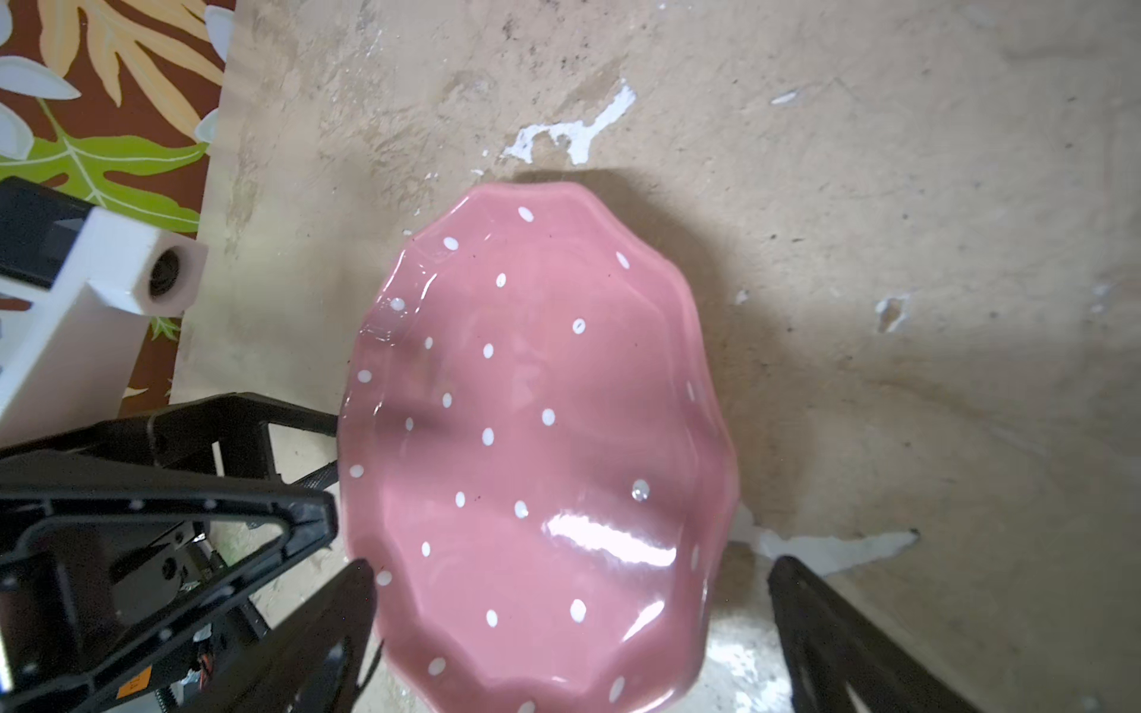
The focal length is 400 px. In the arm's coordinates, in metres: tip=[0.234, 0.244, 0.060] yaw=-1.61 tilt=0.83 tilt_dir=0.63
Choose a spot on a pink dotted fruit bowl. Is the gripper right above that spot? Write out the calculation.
Pink dotted fruit bowl: pixel (536, 456)
Where the gripper would land: (640, 545)
Offset right in the image ~ -0.042 m
Offset up in the image ~ 0.023 m
Image right, in the arm's axes = (cos(yaw), sin(yaw)) = (cos(-1.61), sin(-1.61)) = (-0.039, -0.999)
Image up, in the arm's axes = (-sin(yaw), cos(yaw)) = (0.999, -0.039)
Move = offset right * image right + offset up * image up = -0.042 * (-0.039, -0.999) + 0.023 * (0.999, -0.039) = (0.025, 0.041) m
New position = tip + move = (0.234, 0.244) + (0.025, 0.041) = (0.259, 0.285) m
Distance to move = sqrt(0.025**2 + 0.041**2) = 0.048 m
Lined up (within 0.02 m)? 0.048 >= 0.02, so no
